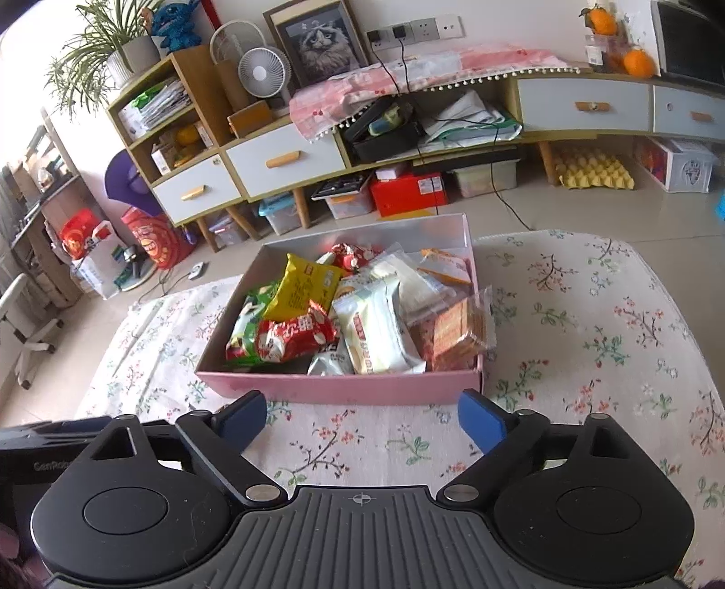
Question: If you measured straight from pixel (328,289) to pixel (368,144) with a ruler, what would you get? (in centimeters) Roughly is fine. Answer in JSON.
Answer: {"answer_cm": 73}

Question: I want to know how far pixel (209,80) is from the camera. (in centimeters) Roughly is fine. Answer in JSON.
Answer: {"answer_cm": 86}

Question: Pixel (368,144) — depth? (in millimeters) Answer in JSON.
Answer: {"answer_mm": 894}

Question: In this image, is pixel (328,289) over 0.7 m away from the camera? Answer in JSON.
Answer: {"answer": false}

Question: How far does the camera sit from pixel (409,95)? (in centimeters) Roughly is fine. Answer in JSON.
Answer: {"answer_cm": 85}

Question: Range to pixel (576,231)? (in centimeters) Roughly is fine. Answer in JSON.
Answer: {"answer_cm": 78}

